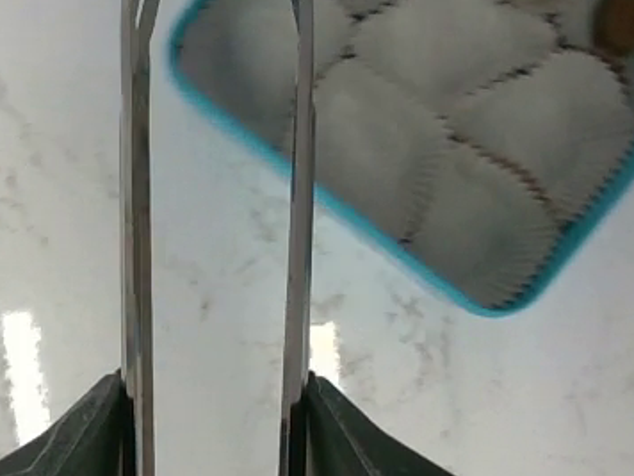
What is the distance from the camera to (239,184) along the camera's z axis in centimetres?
33.6

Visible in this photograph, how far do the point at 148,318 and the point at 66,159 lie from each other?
86 millimetres

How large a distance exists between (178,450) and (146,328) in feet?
0.208

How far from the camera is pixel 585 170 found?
12.50 inches

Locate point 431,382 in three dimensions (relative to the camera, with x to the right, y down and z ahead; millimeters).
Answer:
(55, 71, 346)

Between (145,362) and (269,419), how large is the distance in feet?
0.223

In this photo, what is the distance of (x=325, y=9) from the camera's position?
1.025 feet

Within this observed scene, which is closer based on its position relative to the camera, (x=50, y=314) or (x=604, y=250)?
(x=50, y=314)

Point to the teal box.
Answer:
(465, 286)

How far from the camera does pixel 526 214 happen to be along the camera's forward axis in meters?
0.319

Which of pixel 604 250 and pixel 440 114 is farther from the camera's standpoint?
pixel 604 250

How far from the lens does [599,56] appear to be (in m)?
0.321

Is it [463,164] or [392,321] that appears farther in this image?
[392,321]

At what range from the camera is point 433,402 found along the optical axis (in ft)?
1.137

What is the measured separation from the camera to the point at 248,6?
32.3cm

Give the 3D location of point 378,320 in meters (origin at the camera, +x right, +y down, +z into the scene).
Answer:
(0.029, 0.040, 0.343)

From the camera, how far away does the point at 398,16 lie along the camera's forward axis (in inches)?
12.39

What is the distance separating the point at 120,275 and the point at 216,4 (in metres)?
0.132
